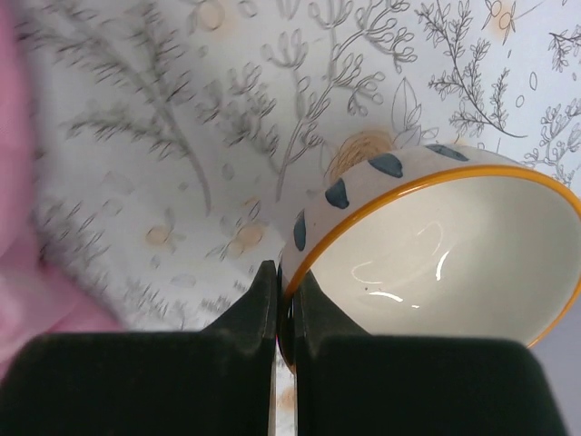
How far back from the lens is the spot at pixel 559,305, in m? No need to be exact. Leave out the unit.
0.14
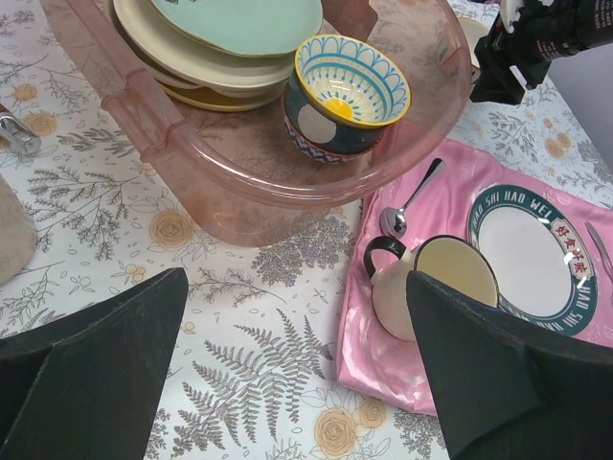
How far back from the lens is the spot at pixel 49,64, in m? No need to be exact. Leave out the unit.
0.38
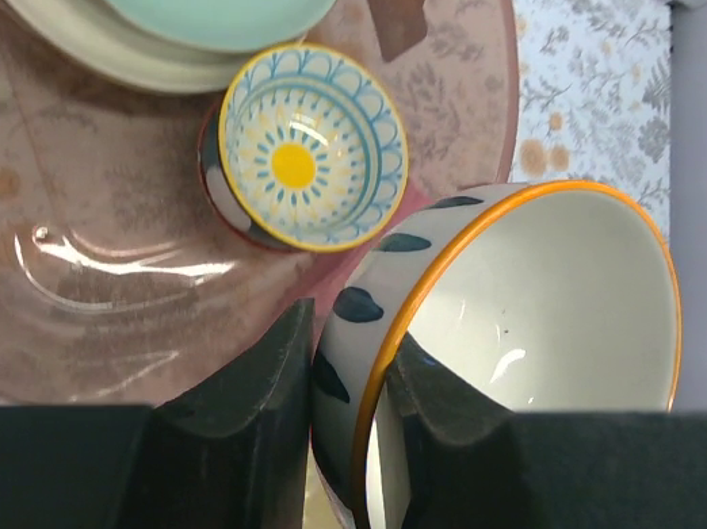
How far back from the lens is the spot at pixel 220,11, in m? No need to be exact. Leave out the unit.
0.30
